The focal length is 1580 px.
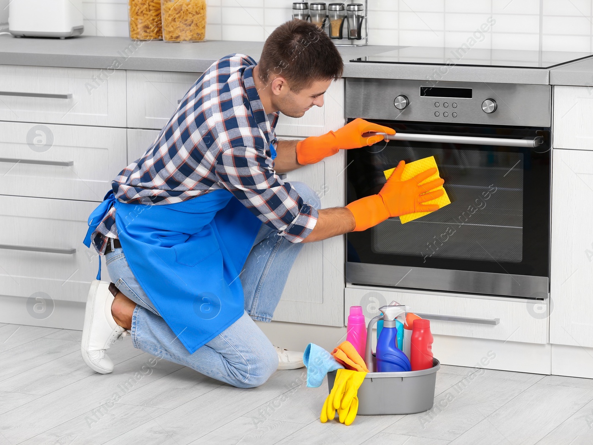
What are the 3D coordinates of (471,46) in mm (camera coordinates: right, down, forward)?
(570, -572, 5158)

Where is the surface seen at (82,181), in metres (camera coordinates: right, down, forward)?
(-0.68, -0.13, 5.04)

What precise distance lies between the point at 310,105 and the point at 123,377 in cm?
108

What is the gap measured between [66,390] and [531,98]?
150 cm

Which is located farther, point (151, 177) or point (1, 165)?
point (1, 165)

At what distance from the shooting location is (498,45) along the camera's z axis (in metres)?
5.17

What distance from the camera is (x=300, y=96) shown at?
3884 mm

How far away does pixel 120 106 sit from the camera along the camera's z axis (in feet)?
16.0

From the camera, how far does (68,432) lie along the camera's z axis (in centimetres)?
388

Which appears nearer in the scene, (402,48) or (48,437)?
(48,437)

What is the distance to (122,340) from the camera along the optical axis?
5080 millimetres

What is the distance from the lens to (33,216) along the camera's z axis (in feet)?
16.9

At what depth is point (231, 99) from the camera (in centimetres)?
393

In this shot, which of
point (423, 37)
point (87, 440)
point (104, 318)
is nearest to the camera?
point (87, 440)

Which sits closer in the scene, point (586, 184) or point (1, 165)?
point (586, 184)

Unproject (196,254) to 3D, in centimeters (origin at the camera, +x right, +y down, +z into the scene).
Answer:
(-27, 9, 427)

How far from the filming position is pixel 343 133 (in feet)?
14.2

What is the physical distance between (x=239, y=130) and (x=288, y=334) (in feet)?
3.84

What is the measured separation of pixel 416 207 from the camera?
14.3ft

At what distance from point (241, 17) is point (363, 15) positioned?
612mm

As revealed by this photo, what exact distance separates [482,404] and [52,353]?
4.83 ft

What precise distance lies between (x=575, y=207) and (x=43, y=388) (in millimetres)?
1544

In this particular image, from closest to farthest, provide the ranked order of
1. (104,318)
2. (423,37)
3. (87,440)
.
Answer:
1. (87,440)
2. (104,318)
3. (423,37)
